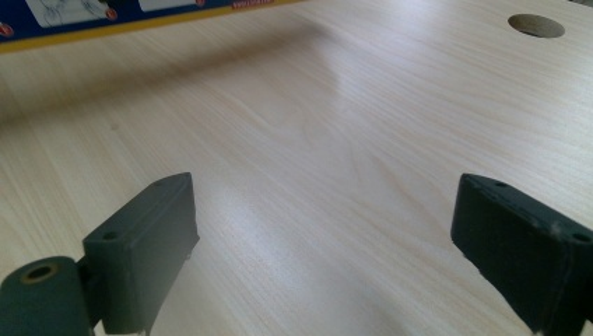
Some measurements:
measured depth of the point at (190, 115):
21.7 cm.
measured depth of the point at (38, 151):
19.5 cm.
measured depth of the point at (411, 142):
20.0 cm.
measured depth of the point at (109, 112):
21.9 cm.
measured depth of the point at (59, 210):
16.7 cm.
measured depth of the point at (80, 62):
26.0 cm.
